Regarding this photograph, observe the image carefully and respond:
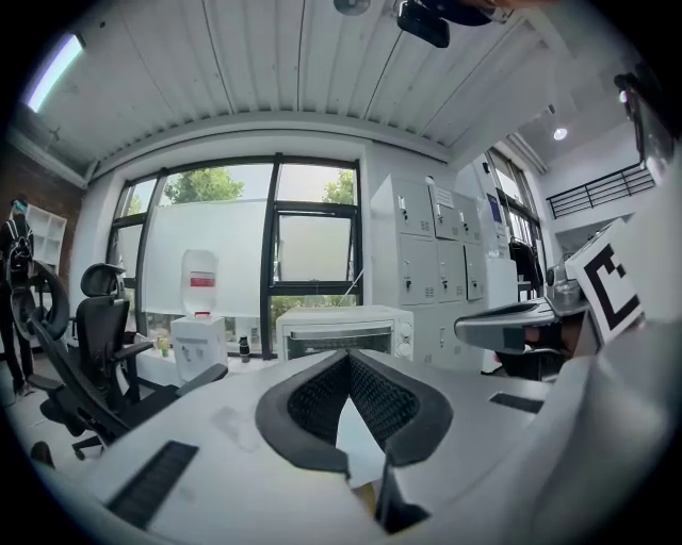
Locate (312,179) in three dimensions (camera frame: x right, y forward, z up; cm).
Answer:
(-35.5, 166.2, 104.7)

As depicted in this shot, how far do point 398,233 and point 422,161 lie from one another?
145.8cm

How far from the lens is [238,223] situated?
142.6cm

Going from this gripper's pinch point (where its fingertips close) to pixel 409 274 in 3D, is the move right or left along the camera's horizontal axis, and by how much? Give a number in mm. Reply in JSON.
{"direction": "right", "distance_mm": 390}

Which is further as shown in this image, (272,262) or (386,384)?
(272,262)

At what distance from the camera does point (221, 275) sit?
4.403 feet

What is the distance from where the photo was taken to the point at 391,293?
1.00 m

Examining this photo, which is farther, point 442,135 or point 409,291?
point 442,135

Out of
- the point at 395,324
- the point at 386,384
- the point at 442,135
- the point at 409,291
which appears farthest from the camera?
the point at 442,135

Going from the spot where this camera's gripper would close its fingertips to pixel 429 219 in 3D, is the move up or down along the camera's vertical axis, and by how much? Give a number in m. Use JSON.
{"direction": "up", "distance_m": 0.414}

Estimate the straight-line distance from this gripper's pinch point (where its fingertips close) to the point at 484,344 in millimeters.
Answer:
126

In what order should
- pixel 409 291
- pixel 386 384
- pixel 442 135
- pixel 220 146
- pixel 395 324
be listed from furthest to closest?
pixel 442 135
pixel 220 146
pixel 409 291
pixel 395 324
pixel 386 384

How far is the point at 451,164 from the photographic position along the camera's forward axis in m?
1.69

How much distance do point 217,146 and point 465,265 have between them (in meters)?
2.64

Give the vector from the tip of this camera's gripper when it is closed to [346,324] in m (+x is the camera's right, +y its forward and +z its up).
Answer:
(0.000, 0.335, -0.096)

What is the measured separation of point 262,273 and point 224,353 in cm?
74.4

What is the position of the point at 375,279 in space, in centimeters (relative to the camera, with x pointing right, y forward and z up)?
(25.0, 127.0, -6.2)

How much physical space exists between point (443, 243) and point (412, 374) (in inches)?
46.86

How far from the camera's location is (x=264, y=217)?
143.0 cm

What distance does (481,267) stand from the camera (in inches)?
42.61

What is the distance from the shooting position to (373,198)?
1311 mm

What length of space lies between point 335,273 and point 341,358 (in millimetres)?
1609

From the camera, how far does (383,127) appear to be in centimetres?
143.3

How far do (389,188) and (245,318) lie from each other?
1716mm

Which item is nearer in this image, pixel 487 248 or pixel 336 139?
pixel 487 248

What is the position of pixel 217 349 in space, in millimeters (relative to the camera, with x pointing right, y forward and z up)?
(-856, 866, -531)

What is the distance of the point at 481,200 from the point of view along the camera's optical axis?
1311mm
